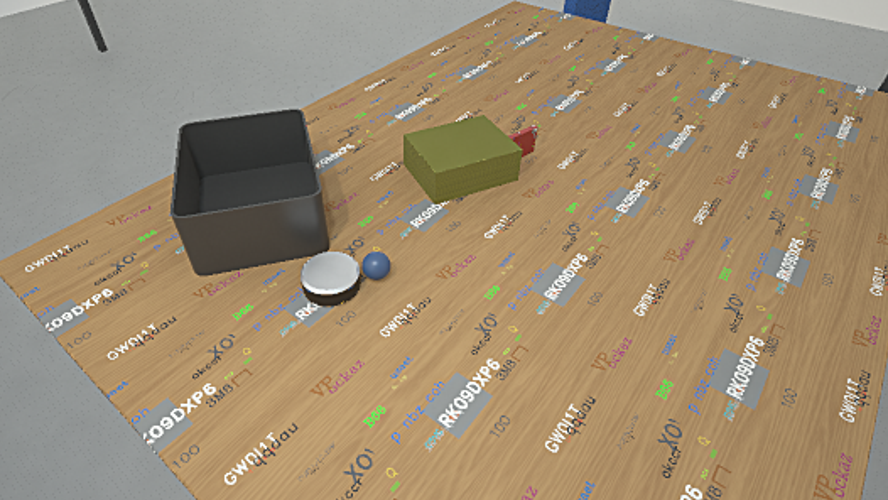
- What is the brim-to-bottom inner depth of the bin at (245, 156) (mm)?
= 110
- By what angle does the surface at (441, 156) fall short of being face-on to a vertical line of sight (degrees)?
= 0
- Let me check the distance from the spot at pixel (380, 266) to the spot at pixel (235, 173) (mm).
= 398
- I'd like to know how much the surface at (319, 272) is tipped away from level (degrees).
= 0
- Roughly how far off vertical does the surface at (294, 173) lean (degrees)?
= 90
